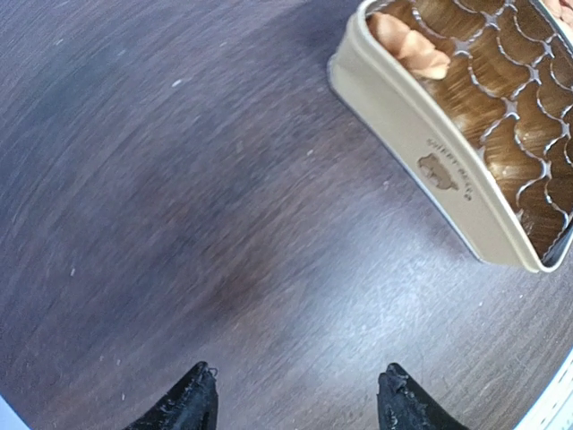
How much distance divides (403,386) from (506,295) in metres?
0.175

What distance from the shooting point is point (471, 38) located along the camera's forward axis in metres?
0.133

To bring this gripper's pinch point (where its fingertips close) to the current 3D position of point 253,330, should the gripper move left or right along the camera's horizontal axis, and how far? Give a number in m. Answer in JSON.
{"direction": "left", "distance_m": 0.024}

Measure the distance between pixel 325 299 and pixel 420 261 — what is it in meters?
0.065

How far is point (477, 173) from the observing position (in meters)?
0.124

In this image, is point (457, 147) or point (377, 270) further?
point (377, 270)

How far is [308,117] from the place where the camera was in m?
0.168

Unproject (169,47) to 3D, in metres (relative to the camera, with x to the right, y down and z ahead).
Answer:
(-0.078, -0.111, 0.156)

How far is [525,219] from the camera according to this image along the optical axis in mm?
162

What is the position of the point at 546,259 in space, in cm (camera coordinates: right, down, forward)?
(15.2, 2.1, 13.7)

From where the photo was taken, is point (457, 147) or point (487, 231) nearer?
point (457, 147)

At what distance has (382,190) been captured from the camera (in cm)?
17.4

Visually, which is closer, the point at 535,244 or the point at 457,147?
the point at 457,147

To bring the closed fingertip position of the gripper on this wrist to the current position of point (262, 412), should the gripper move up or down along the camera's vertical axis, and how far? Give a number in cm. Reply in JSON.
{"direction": "down", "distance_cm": 6.5}

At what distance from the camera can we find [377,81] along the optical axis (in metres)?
0.130

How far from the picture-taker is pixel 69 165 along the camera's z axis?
0.148 meters

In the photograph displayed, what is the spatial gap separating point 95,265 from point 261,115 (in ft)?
0.434

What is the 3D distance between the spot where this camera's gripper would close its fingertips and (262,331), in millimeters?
74

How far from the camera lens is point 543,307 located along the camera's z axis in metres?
0.196

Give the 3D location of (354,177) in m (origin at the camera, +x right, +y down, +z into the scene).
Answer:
(0.035, -0.027, 0.171)

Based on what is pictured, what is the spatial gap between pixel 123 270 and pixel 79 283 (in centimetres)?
3.4

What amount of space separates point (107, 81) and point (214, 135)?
0.084 metres

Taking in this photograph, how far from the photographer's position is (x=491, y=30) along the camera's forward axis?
0.130 metres

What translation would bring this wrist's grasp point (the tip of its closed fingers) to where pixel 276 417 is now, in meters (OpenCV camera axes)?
(-0.013, 0.070, 0.072)

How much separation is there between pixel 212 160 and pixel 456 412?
0.255 m
